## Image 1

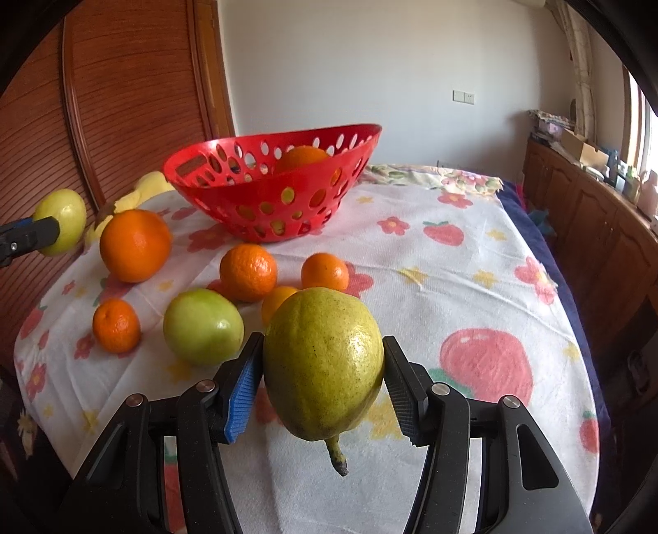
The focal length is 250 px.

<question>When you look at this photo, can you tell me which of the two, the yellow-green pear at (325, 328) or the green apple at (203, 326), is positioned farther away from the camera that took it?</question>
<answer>the green apple</answer>
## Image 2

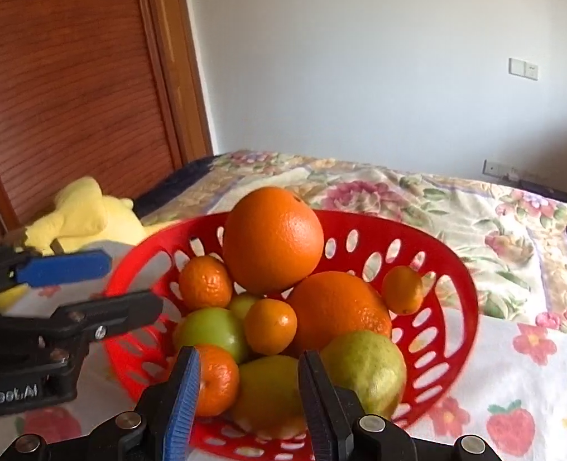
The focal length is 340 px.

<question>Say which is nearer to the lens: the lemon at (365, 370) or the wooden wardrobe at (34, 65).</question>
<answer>the lemon</answer>
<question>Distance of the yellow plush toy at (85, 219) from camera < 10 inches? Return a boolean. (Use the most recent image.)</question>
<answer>false</answer>
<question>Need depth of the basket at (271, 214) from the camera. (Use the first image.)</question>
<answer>8.2 inches</answer>
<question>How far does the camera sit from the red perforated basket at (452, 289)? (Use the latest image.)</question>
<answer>8.8 inches</answer>
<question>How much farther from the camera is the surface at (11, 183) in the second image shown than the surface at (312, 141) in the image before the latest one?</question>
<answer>12.9 inches</answer>
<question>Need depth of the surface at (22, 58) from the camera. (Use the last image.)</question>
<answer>24.1 inches</answer>
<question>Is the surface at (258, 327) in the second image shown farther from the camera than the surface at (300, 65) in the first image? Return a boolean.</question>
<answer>false</answer>
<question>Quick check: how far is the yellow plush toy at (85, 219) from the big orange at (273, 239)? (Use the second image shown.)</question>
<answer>21.9 inches</answer>
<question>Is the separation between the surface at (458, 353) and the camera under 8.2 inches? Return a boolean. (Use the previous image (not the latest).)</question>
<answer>true</answer>
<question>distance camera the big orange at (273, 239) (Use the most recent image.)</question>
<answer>9.7 inches</answer>
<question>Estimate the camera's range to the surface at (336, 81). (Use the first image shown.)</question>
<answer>60.6 inches</answer>
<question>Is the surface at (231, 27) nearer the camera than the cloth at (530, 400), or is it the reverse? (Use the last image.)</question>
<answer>the cloth at (530, 400)</answer>
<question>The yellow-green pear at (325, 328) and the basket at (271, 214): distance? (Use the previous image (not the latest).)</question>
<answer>5.7 inches</answer>
